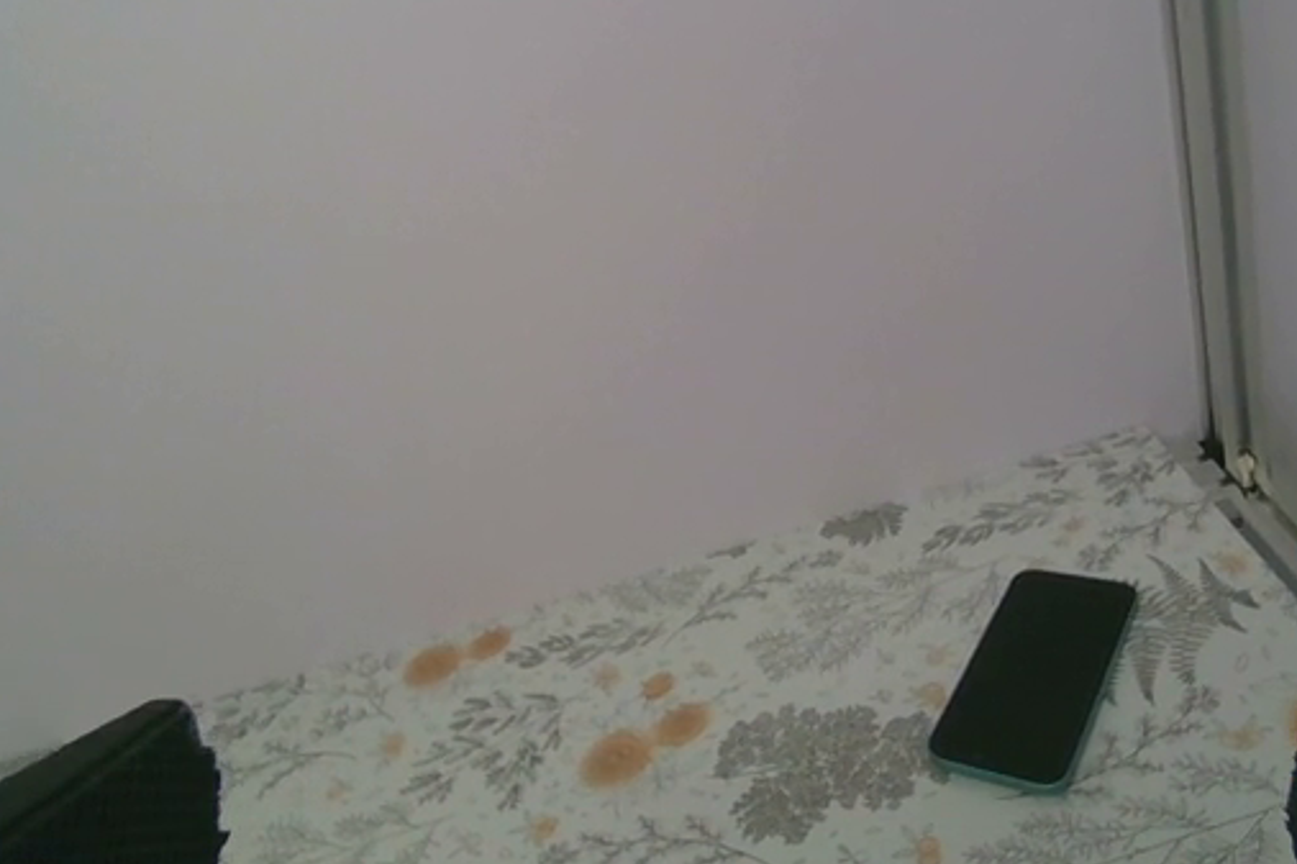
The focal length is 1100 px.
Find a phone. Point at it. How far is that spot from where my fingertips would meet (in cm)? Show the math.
Where the fingertips would meet: at (762, 768), depth ≈ 9.5 cm
Phone: at (1018, 714), depth ≈ 54.6 cm
Ahead = object depth - fingertip depth = 54.6 - 9.5 = 45.1 cm
Right of the fingertips ≈ 13.7 cm
Down from the fingertips ≈ 13.4 cm
Total distance = √(ahead² + right² + down²) = √(45.1² + 13.7² + 13.4²) = 49.0 cm
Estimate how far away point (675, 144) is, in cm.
61.3
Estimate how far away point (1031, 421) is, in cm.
72.6
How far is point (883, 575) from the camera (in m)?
0.679
